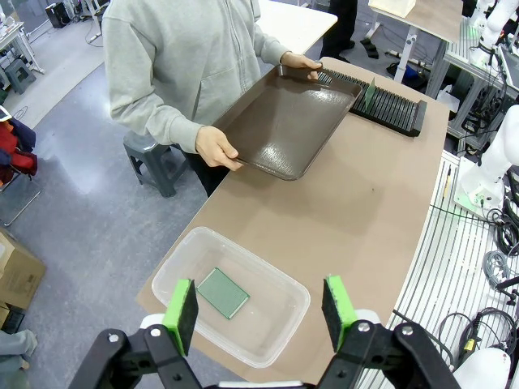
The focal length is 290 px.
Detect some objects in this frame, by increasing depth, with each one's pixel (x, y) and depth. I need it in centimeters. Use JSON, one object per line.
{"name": "clear plastic container", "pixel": [258, 333], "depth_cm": 65.4}
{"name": "black slotted rack", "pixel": [405, 117], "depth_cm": 94.6}
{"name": "cardboard box", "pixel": [21, 273], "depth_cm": 140.1}
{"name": "gray plastic stool", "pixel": [139, 149], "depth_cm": 155.1}

